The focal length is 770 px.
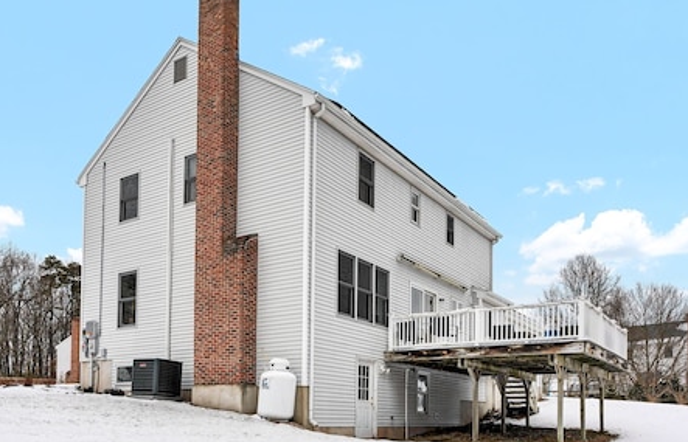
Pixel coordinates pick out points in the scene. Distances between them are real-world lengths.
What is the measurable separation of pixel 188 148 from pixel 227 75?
2.25 metres

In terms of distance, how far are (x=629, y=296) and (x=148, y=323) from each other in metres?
48.4

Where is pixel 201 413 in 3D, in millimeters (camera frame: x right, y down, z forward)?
(-3008, 4052, 16073)

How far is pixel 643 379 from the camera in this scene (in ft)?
168

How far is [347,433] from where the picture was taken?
1799 centimetres

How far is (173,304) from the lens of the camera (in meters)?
19.0

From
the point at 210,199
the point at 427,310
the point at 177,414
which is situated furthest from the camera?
the point at 427,310

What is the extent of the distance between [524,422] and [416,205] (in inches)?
395

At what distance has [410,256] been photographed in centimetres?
2206

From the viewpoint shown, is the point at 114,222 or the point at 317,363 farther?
the point at 114,222

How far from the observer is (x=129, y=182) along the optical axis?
21061 millimetres

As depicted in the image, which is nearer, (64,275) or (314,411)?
(314,411)

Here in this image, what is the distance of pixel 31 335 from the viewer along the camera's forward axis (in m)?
54.5

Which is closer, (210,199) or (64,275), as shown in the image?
(210,199)

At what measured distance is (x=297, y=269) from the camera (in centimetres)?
1715

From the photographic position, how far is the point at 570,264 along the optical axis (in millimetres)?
58487

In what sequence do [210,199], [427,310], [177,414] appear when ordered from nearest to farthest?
[177,414] < [210,199] < [427,310]

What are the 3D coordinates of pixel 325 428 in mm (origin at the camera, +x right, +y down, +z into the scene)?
(-417, 4620, 17052)

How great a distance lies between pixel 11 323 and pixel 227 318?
41.8 metres

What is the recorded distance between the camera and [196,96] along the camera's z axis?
19534 mm

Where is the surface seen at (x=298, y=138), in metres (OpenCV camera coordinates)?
(-1.03, -1.88, 17.52)

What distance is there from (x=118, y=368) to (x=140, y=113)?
694 cm

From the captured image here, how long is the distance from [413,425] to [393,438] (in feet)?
5.01
